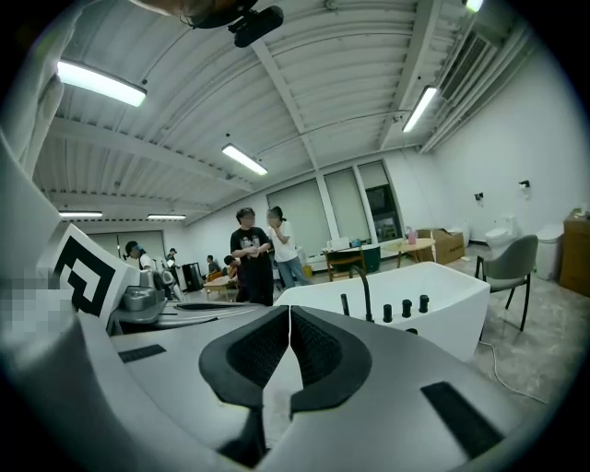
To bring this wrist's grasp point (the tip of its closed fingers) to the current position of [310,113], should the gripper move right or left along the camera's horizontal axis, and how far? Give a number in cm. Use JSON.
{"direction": "right", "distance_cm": 27.4}

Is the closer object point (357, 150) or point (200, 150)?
point (200, 150)

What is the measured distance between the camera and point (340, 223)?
348.1 centimetres

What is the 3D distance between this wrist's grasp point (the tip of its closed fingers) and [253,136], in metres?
2.583

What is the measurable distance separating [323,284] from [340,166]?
320.0 cm

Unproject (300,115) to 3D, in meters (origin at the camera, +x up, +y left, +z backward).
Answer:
(1.866, -0.112, -1.724)

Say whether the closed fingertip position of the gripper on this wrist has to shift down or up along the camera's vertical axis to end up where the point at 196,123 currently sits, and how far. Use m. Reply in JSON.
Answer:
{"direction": "up", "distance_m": 1.561}

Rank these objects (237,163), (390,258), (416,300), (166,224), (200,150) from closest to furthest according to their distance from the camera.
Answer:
(416,300) < (200,150) < (237,163) < (390,258) < (166,224)

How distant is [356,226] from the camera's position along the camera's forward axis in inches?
133.01

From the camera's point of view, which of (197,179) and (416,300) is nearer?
(416,300)

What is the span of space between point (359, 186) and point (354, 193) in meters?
0.222

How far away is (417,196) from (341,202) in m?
1.946

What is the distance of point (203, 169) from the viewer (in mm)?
2131

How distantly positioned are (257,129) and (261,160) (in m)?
0.898

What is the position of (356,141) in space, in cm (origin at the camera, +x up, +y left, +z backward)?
(216.5, -142.0, -260.1)

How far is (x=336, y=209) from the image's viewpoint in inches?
137.28

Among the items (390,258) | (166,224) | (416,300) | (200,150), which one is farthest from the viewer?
(166,224)

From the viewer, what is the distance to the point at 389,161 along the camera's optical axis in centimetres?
286.6

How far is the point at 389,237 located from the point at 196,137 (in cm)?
447.0

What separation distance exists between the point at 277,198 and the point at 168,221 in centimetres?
427.4

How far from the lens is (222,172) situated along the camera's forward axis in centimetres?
259.7

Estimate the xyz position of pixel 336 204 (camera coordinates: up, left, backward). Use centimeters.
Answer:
(88.6, -112.4, -348.7)

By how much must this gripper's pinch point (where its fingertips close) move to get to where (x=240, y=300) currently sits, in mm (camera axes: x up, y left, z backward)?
(-1182, 1042, -2462)

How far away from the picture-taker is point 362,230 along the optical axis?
10.951 feet

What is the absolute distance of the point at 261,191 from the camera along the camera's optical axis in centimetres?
389.8

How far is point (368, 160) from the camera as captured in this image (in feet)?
10.023

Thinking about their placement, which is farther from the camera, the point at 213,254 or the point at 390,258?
the point at 213,254
